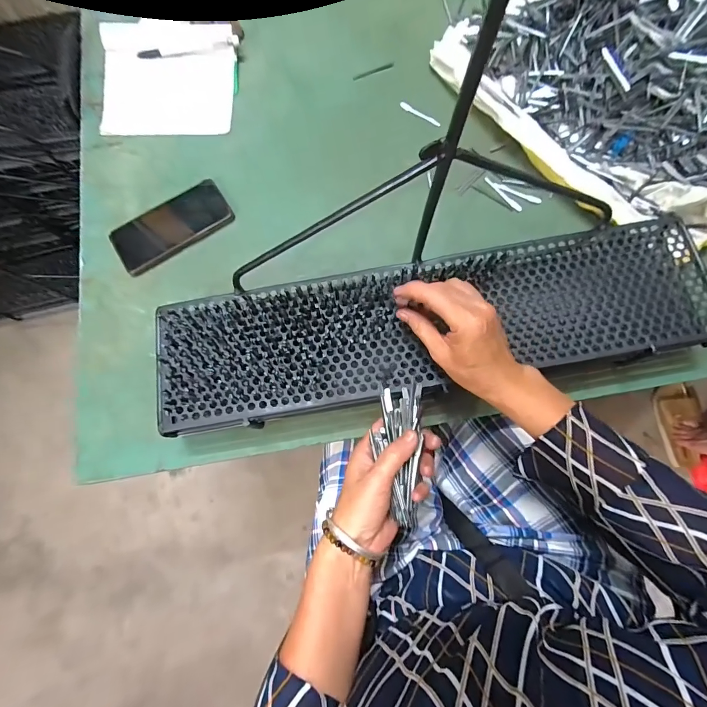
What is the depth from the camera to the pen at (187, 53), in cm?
55.9
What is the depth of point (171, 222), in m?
0.491
